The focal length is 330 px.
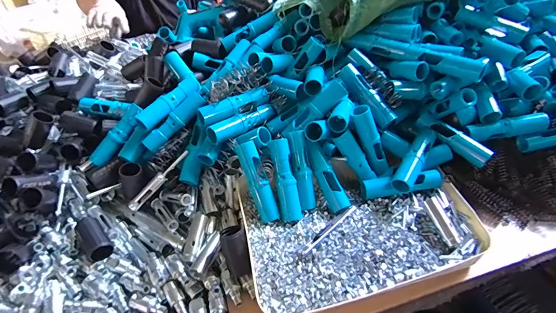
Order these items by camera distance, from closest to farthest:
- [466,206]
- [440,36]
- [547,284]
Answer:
[466,206]
[440,36]
[547,284]

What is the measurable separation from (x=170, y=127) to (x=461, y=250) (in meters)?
0.468

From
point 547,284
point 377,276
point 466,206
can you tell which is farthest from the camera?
point 547,284

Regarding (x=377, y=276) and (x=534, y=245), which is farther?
(x=534, y=245)

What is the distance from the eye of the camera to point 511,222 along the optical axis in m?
0.503

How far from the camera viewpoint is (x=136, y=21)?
1.256 metres

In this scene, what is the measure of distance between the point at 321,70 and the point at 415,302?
379mm

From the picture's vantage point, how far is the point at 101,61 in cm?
69.5

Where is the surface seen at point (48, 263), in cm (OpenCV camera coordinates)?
(-32.7, 15.2, 46.4)

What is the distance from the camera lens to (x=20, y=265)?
0.442 meters

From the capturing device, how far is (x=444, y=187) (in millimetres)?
511

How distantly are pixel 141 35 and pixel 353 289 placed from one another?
1.220m

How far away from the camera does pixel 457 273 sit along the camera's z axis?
0.449 meters

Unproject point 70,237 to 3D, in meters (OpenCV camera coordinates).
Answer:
(-0.310, 0.120, 0.484)

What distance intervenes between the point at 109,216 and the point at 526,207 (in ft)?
2.173

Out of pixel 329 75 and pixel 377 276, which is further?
pixel 329 75

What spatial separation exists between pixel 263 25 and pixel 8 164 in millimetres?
502

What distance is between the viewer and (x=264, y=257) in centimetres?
43.2

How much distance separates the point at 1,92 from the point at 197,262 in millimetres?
553

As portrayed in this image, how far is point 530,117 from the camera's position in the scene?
0.514 meters

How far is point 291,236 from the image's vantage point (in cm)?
45.6

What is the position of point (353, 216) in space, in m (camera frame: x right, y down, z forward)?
(0.112, 0.089, 0.480)
